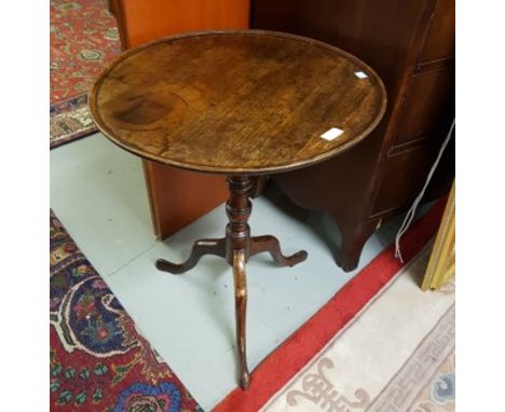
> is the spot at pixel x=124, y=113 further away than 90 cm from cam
yes
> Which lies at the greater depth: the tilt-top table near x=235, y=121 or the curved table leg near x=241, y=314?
curved table leg
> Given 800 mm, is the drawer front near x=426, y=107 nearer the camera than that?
no
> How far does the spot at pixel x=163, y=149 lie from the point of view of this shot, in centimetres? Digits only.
119.8
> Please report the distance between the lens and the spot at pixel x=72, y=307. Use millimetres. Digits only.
1700
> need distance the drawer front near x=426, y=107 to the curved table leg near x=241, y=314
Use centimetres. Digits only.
64.8
